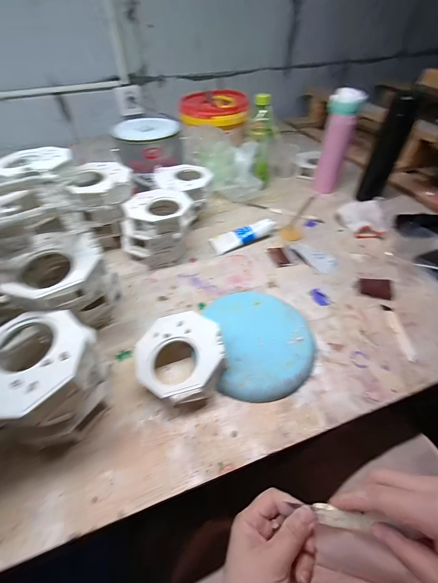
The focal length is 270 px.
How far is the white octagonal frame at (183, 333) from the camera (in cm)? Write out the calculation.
Edges: (181, 312), (180, 404)
Real size ≈ 12.7 cm
Apparent size = √((181 − 180)² + (404 − 312)²) = 92 px
Depth = focal length × real size / apparent size = 270 × 12.7 / 92 = 37.3 cm
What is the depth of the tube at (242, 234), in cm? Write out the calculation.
Edges: (212, 248), (276, 222)
Real size ≈ 14.9 cm
Apparent size = √((276 − 212)² + (248 − 222)²) = 69 px
Depth = focal length × real size / apparent size = 270 × 14.9 / 69 = 58.3 cm
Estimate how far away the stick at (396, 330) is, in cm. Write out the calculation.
Edges: (385, 305), (414, 362)
Real size ≈ 10.0 cm
Apparent size = √((414 − 385)² + (362 − 305)²) = 64 px
Depth = focal length × real size / apparent size = 270 × 10.0 / 64 = 42.2 cm
